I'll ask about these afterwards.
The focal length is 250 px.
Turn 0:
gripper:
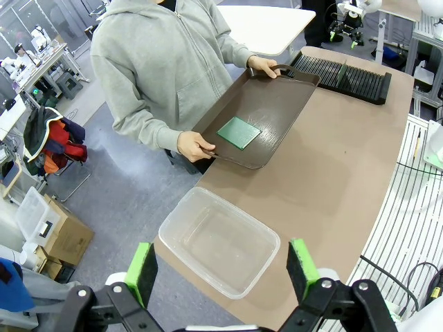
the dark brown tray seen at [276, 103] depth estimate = 74.1 centimetres
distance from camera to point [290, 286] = 62.0 centimetres
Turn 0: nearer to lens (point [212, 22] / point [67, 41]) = Point [212, 22]
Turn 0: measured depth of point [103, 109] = 306.4 centimetres
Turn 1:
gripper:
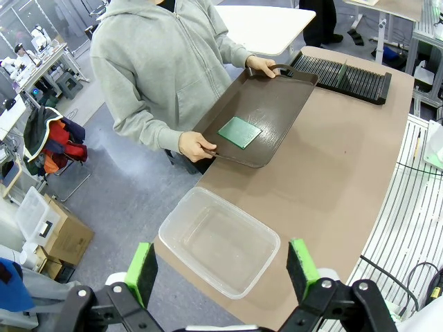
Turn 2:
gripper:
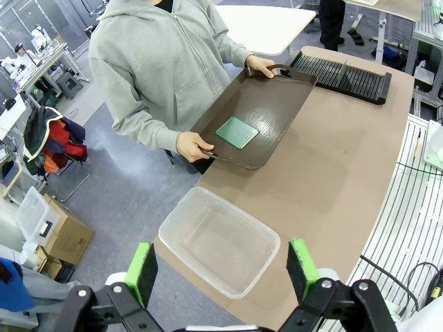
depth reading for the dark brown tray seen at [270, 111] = 73.2 centimetres
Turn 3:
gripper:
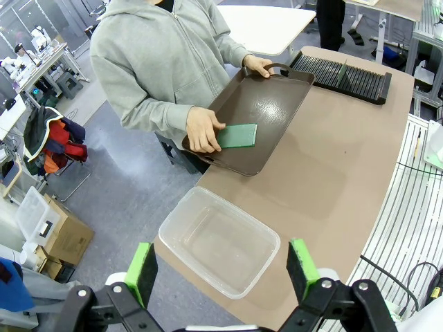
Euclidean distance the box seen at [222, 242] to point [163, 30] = 67.3 centimetres
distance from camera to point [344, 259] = 61.4 centimetres
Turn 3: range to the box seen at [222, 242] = 75.8 centimetres
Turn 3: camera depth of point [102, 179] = 235.3 centimetres
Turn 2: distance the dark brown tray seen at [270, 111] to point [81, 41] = 659.9 centimetres
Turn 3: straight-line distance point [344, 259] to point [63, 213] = 200.4 centimetres
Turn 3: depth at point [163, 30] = 64.4 centimetres
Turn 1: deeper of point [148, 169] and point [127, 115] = Point [148, 169]
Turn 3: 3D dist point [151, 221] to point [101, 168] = 98.9 centimetres
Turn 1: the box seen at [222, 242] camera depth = 75.8 centimetres
